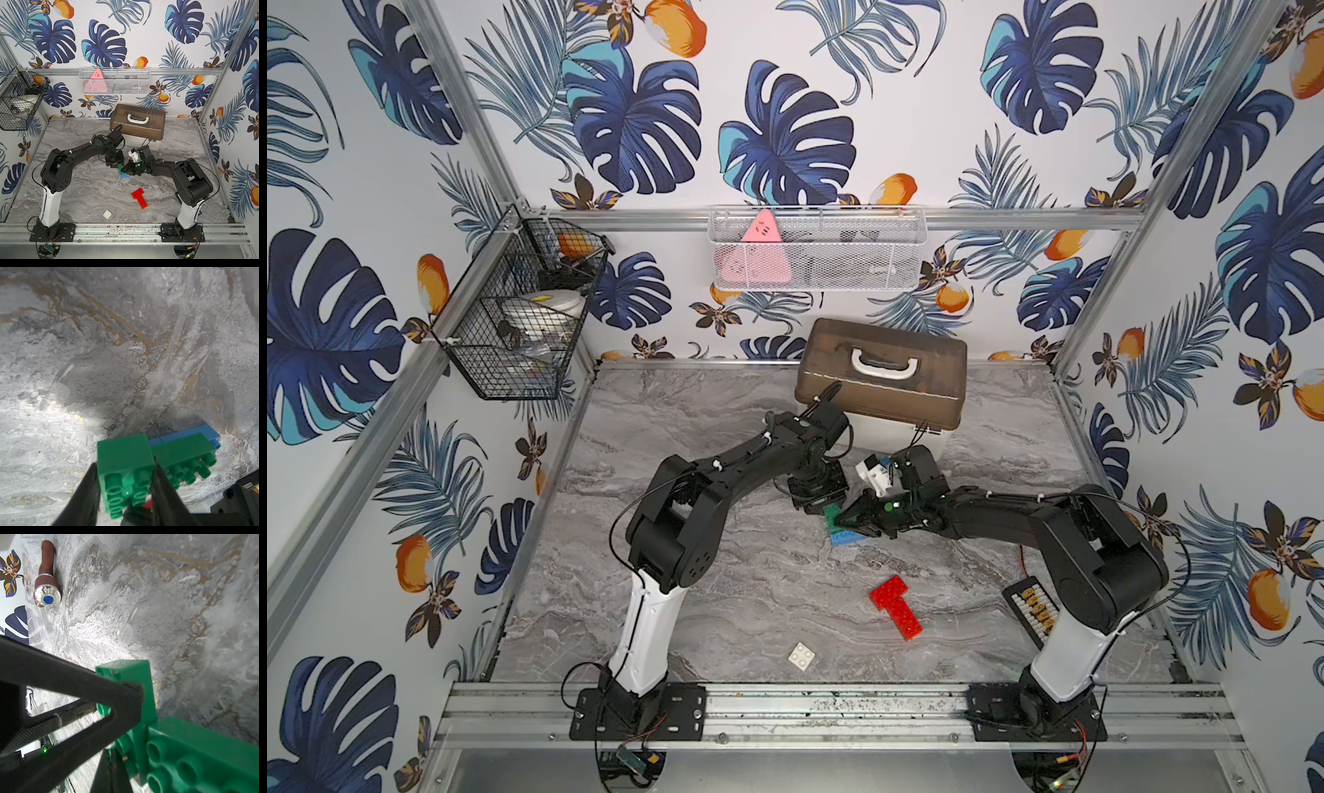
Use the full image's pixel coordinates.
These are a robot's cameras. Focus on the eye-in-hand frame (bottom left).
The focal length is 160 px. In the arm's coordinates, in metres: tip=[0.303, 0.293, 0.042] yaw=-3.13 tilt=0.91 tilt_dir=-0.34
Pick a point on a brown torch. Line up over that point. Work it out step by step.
Brown torch: at (46, 582)
Spot straight below the gripper: (152, 734)
Error right in the image ≈ -0.177 m
Error up in the image ≈ 0.138 m
Image right, in the arm's axes = (cos(yaw), sin(yaw)) = (cos(-3.13), sin(-3.13)) = (-1.000, -0.012)
Image up, in the arm's axes = (-sin(yaw), cos(yaw)) = (0.012, -1.000)
Move = error right × image right + error up × image up = -0.177 × (-1.000, -0.012) + 0.138 × (0.012, -1.000) = (0.179, -0.136) m
Goal = tip + move = (0.303, 0.293) + (0.179, -0.136) = (0.482, 0.157) m
Distance to move = √(0.179² + (-0.136)²) = 0.225 m
Lined up before moving (within 0.02 m)? 0.225 ≥ 0.02, so no
